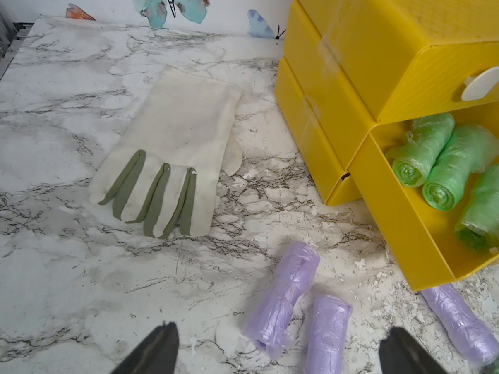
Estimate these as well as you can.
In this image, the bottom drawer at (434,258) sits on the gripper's right.
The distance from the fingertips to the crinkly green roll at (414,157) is 249 mm.
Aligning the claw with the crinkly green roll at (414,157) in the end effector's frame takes 142 mm to the right and 21 mm down.
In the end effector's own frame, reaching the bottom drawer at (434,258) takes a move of 131 mm to the right, 71 mm down and 117 mm forward.
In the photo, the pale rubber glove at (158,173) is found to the left of the gripper.
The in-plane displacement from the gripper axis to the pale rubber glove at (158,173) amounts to 147 mm to the left and 62 mm down.
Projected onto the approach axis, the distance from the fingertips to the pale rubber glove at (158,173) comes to 249 mm.
